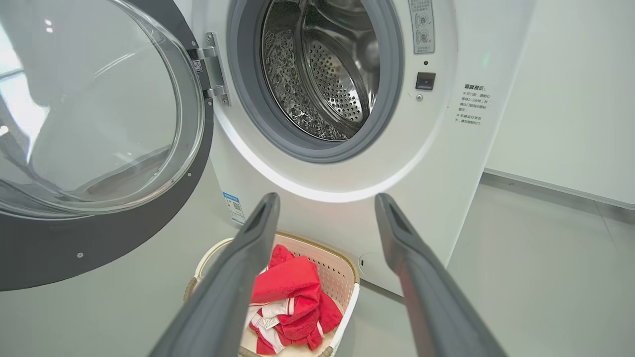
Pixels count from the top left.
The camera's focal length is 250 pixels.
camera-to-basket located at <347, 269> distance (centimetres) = 46.2
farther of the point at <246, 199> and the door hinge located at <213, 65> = point at <246, 199>
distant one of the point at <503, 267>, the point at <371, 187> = point at <503, 267>
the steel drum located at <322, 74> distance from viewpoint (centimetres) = 76.5
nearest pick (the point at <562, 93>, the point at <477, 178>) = point at <477, 178>
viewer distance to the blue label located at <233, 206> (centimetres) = 68.0
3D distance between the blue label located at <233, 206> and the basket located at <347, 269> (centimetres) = 37.4
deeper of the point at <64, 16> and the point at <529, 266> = point at <529, 266>
